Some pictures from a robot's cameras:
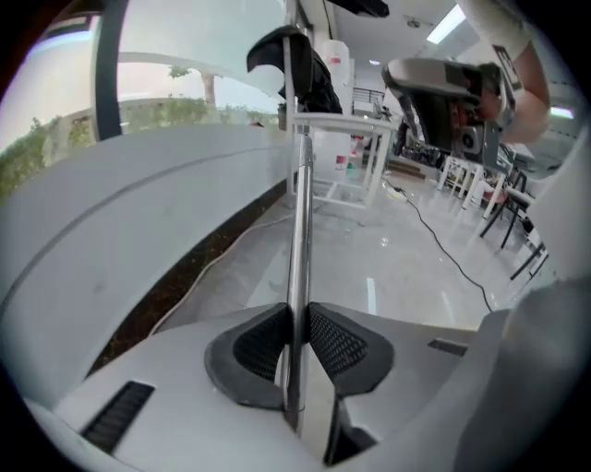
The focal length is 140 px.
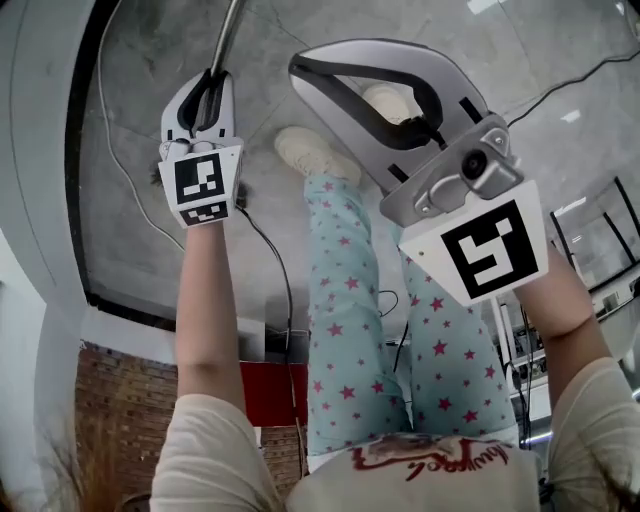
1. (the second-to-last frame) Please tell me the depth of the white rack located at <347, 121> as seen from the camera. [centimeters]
45.5 cm
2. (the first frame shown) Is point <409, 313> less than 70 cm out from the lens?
yes
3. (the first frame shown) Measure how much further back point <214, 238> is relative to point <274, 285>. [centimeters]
6.1 cm
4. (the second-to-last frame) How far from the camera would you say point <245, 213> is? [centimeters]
62.1 cm
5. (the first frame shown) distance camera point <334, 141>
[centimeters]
100.8 cm
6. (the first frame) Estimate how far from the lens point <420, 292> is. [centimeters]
36.7 cm
